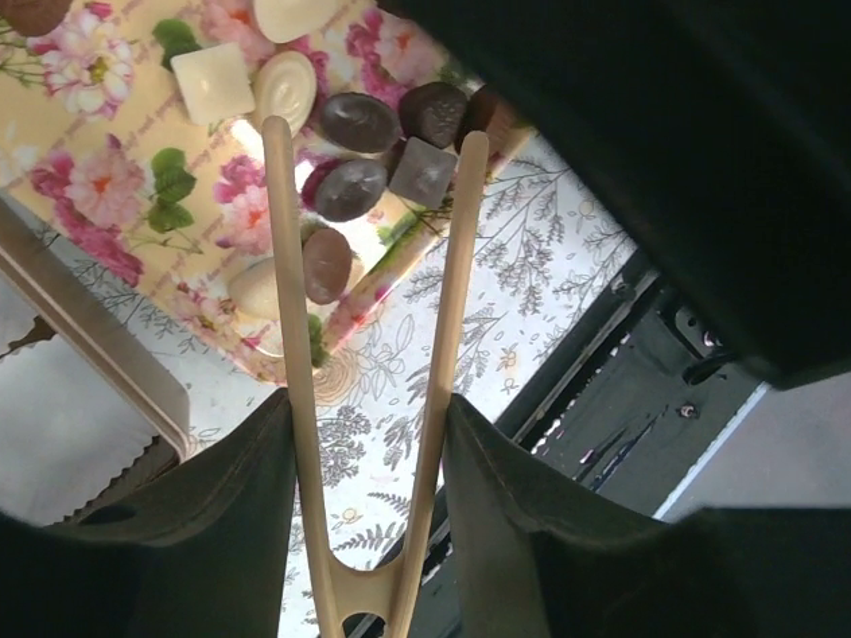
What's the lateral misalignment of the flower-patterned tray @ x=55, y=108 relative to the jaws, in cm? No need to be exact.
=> 13 cm left, more or less.
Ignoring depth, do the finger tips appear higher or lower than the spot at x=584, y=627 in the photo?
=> The finger tips are higher in the photo.
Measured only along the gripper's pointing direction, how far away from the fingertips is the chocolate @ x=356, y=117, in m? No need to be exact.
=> 0.15 m along the approach axis.
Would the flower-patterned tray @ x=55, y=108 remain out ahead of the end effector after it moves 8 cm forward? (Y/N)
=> Y
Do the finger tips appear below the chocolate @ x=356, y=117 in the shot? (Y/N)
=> Y.
